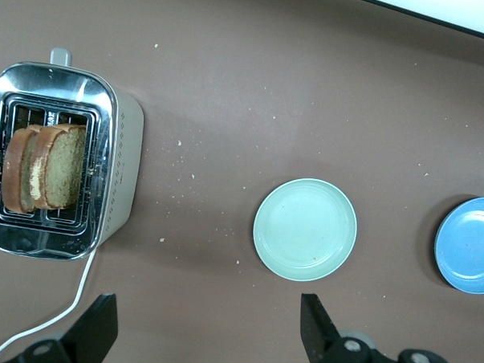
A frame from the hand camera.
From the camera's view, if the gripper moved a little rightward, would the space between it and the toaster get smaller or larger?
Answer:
Larger
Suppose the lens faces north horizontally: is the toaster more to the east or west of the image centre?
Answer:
West
